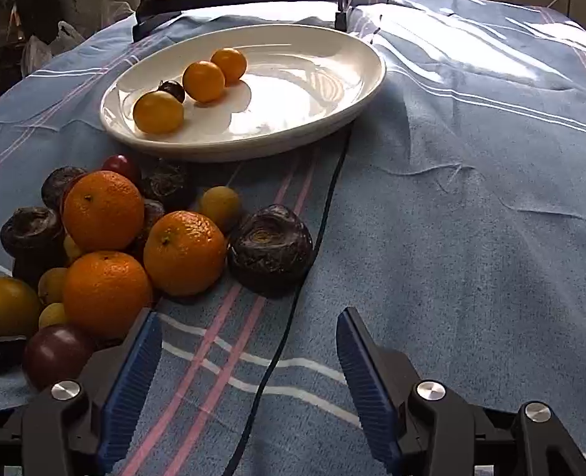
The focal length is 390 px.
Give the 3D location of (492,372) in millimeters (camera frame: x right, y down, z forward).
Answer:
(88, 58, 144)

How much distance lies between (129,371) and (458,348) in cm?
13.4

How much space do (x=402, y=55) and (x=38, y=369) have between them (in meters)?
0.447

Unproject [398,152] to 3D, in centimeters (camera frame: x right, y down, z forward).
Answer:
(7.5, -6.0, 26.1)

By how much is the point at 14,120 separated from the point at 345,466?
0.506 meters

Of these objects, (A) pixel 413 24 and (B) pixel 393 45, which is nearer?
(B) pixel 393 45

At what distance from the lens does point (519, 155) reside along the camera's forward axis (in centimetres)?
25.7

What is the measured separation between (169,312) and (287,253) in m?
0.065

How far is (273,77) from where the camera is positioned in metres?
0.356

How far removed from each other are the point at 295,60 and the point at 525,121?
0.786ft

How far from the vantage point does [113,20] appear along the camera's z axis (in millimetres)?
1089

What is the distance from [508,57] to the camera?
0.397 metres

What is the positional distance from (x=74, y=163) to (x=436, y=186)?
11.12 inches

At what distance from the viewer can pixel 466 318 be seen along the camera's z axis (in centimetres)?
16.4

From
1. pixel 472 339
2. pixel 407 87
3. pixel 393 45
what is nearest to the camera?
pixel 472 339

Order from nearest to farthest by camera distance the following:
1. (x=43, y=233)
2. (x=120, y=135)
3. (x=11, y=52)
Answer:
(x=43, y=233), (x=120, y=135), (x=11, y=52)

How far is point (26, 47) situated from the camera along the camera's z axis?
1042mm

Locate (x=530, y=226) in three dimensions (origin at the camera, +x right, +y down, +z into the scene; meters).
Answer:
(0.147, -0.005, 0.205)

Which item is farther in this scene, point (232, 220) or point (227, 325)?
point (232, 220)

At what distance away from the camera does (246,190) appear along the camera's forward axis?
0.819 ft

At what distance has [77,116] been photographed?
1.095 ft

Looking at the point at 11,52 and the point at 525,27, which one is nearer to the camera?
the point at 525,27

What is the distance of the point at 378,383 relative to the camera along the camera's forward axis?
0.087m
